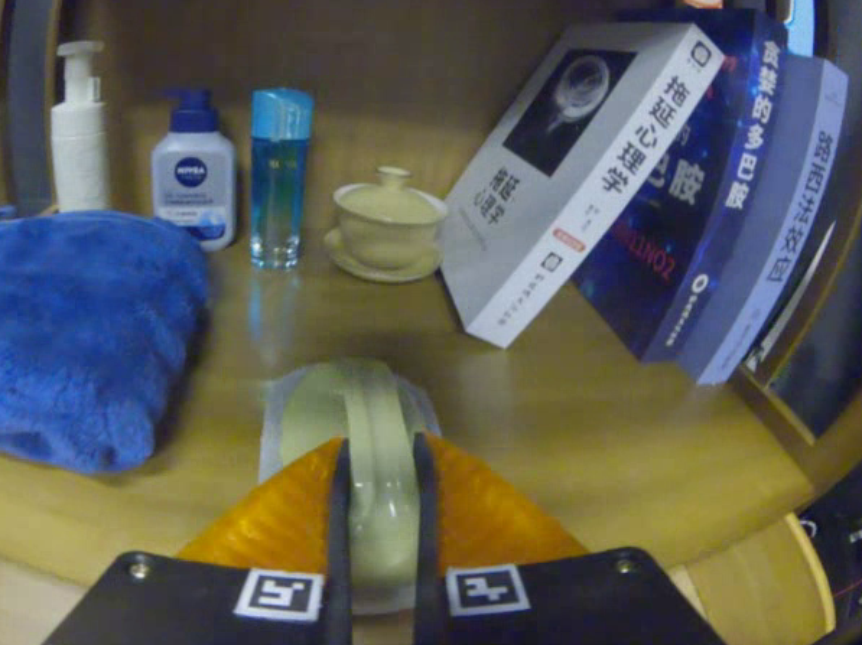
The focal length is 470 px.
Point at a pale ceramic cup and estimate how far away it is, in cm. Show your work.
Position in the image: (392, 217)
Edge pixels: (342, 244), (432, 197)
Span in pixels = √((432 - 342)² + (244 - 197)²) = 102 px
Real span ≈ 7.1 cm
Distance = focal length × real span / span in pixels = 470 × 7.1 / 102 = 32.7 cm
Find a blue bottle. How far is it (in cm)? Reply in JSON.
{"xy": [282, 104], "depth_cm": 27.2}
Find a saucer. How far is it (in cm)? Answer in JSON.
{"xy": [353, 267], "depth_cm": 32.1}
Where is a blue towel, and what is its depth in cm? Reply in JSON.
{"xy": [19, 342], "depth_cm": 13.6}
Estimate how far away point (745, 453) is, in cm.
19.7
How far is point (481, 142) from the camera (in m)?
0.389
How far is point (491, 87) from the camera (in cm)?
36.6
